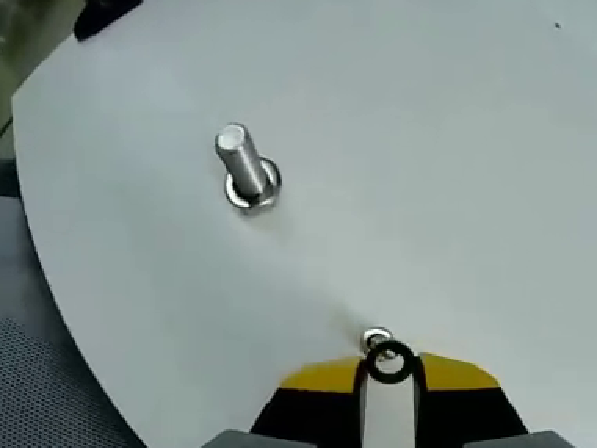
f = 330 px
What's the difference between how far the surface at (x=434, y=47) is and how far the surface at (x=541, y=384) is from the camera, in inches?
3.8
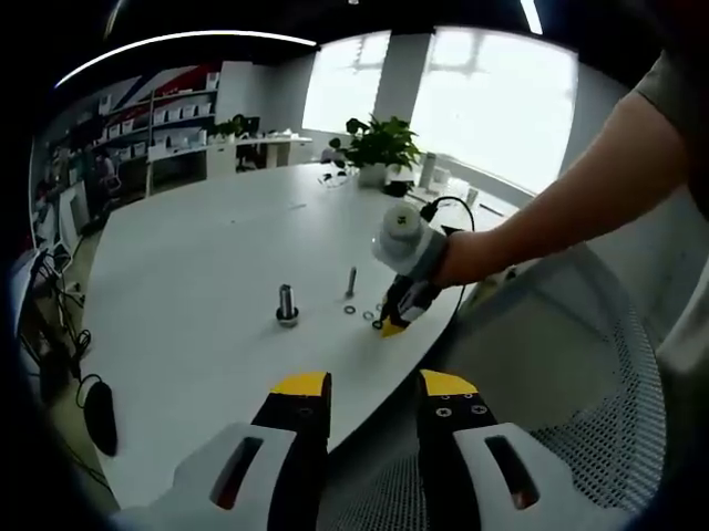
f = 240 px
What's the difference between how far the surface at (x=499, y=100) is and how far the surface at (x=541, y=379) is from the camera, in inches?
62.7
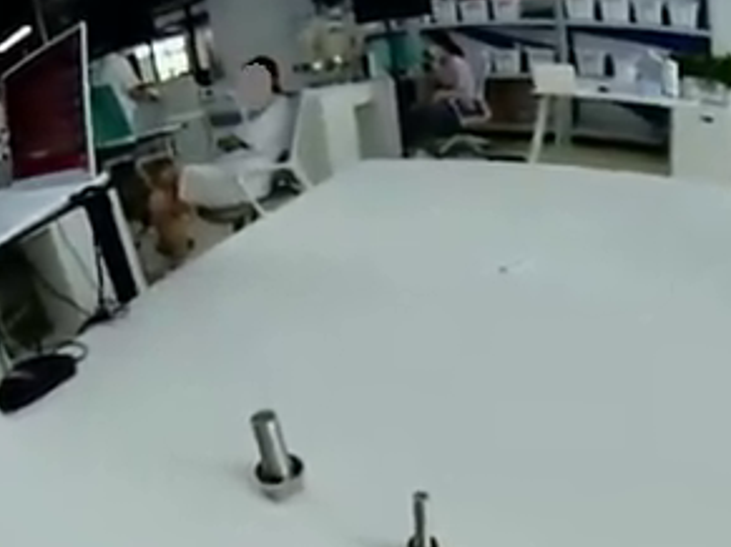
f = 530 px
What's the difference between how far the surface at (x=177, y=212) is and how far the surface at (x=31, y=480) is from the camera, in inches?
90.4
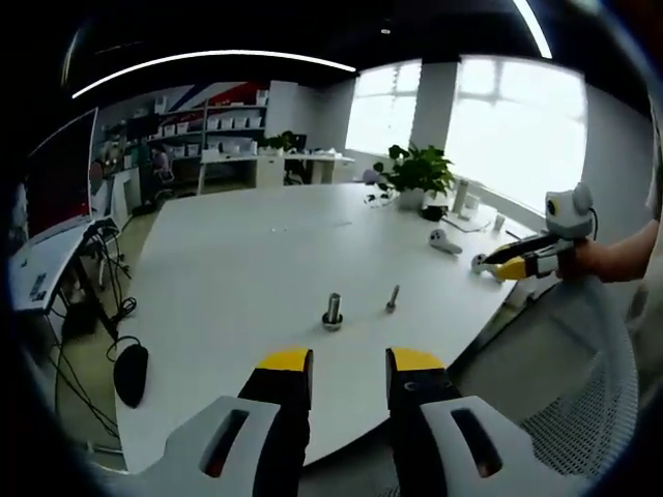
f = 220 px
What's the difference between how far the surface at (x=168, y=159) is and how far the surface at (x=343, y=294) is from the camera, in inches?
104.9
